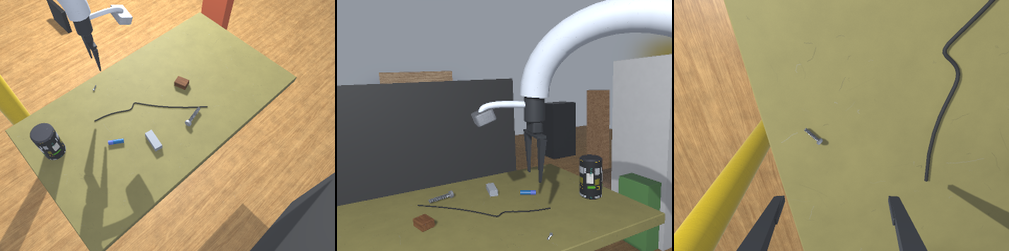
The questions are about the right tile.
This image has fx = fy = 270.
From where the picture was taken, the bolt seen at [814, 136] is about 29.6 cm away.
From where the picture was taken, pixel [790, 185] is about 32.7 cm away.
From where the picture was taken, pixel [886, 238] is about 35.9 cm away.
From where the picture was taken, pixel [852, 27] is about 25.6 cm away.
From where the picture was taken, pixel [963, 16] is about 25.2 cm away.
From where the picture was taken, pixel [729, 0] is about 24.6 cm away.
